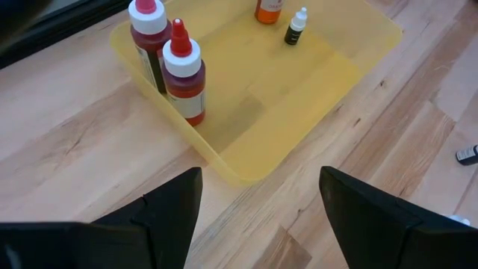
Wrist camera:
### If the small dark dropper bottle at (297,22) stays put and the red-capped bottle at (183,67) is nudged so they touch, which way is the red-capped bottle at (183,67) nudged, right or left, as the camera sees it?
right

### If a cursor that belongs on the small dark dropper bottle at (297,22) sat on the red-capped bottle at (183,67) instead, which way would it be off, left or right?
left

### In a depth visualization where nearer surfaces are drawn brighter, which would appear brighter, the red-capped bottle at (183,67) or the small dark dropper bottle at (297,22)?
the red-capped bottle

